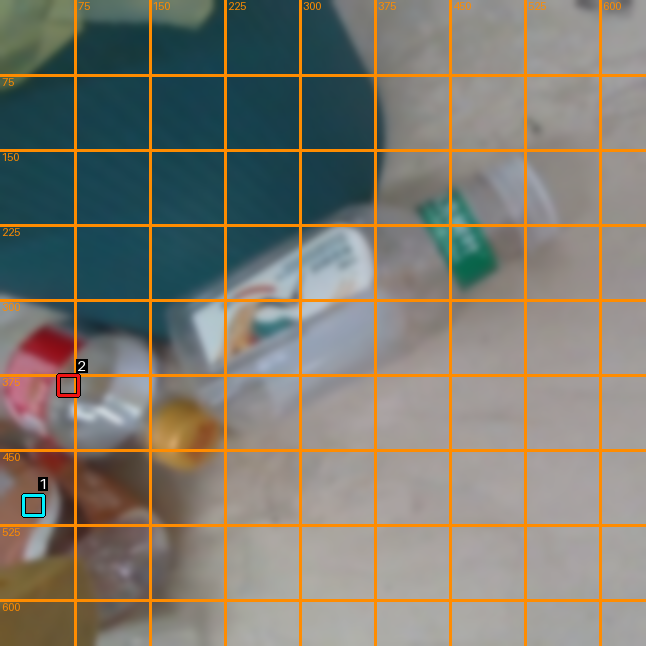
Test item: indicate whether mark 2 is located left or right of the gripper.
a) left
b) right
a) left
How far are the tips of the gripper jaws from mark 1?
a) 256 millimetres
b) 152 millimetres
a) 256 millimetres
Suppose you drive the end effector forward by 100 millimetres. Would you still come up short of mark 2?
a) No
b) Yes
b) Yes
